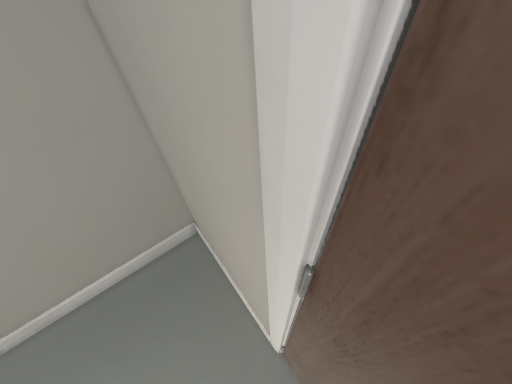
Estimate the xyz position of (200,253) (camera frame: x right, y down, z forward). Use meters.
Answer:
(-0.280, 0.310, 1.439)

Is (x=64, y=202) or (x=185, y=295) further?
(x=185, y=295)

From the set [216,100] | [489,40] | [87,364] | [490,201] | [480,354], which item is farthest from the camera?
[87,364]

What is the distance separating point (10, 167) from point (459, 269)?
955mm

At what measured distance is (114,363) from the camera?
119.1 centimetres

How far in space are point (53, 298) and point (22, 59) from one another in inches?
39.66

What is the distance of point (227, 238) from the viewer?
68.9 centimetres

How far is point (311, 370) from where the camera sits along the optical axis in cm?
66.8

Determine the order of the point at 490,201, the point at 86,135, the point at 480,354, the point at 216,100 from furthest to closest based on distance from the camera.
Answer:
the point at 86,135 → the point at 216,100 → the point at 480,354 → the point at 490,201

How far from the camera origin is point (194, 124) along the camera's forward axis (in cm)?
36.2

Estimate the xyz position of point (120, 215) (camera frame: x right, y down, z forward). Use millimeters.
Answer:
(-521, 90, 1097)

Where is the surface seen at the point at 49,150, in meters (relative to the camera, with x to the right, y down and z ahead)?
(-0.556, -0.112, 0.767)

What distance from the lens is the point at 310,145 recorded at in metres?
0.135

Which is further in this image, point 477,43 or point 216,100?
point 216,100

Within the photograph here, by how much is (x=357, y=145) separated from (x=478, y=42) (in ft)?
0.204

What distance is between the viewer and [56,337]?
1257mm

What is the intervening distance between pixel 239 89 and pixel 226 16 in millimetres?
46

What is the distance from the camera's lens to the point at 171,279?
1373 mm

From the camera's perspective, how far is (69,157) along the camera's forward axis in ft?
2.672

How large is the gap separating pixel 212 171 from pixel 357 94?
1.076 feet

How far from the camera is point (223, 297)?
1.316 m

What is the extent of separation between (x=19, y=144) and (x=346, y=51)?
0.882m

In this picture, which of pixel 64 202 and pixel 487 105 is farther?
pixel 64 202
